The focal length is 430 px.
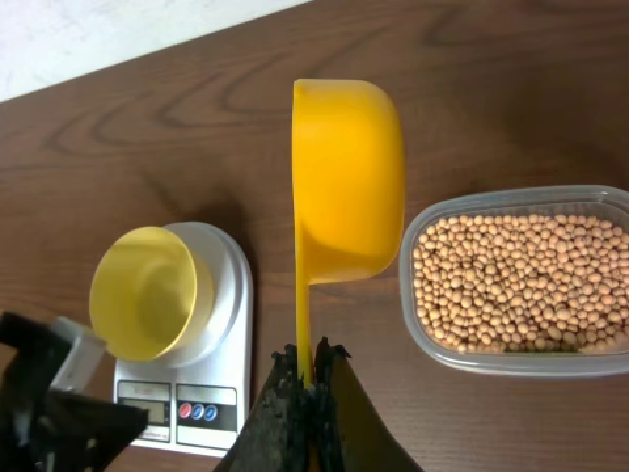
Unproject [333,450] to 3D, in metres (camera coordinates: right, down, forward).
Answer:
(0.003, 0.032, 0.063)

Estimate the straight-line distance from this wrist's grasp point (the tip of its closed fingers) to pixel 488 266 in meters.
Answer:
0.244

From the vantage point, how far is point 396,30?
0.444 meters

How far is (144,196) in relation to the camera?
1.664 ft

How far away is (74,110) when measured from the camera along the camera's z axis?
0.596 metres

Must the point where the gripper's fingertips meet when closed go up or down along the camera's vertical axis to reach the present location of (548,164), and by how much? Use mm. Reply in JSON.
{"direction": "up", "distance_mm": 94}

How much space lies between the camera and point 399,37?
0.441 m

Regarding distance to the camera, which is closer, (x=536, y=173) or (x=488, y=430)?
(x=488, y=430)

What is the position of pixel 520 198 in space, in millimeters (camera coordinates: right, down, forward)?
(140, -25, 293)

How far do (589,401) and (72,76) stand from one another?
2.380 ft

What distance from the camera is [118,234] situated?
1.662 feet

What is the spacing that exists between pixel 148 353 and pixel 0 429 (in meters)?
0.117

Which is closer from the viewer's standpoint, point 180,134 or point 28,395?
point 28,395

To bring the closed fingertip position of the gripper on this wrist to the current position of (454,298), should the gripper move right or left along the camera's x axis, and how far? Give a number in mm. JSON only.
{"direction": "right", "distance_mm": 100}

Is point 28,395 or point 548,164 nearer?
point 28,395

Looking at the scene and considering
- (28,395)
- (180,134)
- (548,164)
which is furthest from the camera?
(180,134)

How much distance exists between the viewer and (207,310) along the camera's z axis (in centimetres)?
37.6

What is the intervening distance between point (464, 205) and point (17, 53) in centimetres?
61.8

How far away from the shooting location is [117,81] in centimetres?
57.7

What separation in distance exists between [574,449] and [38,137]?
731 mm

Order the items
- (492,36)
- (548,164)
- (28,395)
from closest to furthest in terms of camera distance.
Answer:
(28,395)
(548,164)
(492,36)

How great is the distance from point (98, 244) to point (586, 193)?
50.1 centimetres

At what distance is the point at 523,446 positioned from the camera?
1.042ft

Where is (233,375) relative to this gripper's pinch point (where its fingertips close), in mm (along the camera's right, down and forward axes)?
(-70, 93, 291)

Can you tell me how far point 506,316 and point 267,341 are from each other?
0.215m

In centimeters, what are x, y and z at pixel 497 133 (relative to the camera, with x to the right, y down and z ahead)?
(16.2, -9.1, 38.2)

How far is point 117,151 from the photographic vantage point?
543 millimetres
